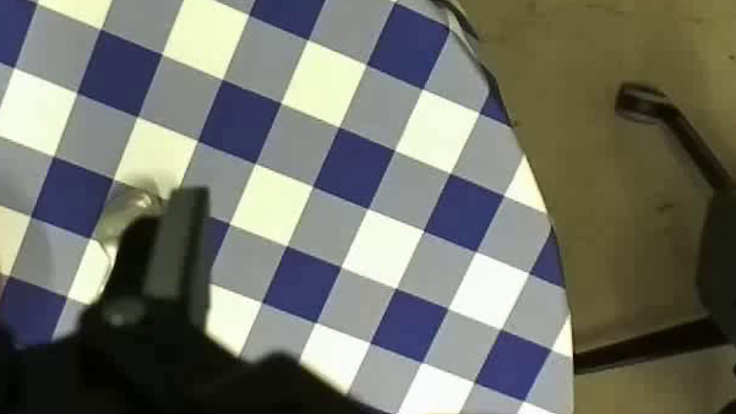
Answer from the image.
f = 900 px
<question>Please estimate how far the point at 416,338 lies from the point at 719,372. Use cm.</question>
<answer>112.0 centimeters</answer>
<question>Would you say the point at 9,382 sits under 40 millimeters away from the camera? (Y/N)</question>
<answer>N</answer>
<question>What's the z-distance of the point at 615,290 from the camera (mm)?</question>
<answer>1490 millimeters</answer>
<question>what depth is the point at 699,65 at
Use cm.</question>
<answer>138.8 centimeters</answer>
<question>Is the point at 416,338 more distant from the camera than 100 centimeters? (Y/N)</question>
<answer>N</answer>
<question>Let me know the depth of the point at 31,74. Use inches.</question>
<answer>20.8 inches</answer>
